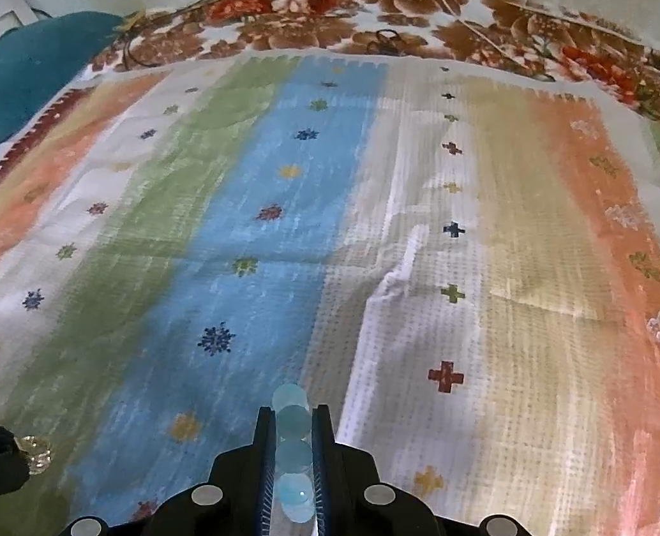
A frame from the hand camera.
(1) Of pixel (192,359) and pixel (168,508), which is a longer way from the camera?
Solution: pixel (192,359)
(2) What's the distance to pixel (337,17) from the camera position?
Solution: approximately 61.8 cm
(3) distance from camera to pixel (156,114)?
Solution: approximately 44.4 cm
(4) how much behind pixel (394,199) is pixel (385,39)
Solution: approximately 24.9 cm
(5) What is the Euclidean distance between pixel (85,42) and pixel (337,17)?
Solution: approximately 53.6 cm
(6) Where along the depth axis is pixel (85,42), counting from the camera?
Solution: approximately 63.3 cm
(7) What distance is there between pixel (192,359) and pixel (394,199)?
Solution: approximately 19.1 cm
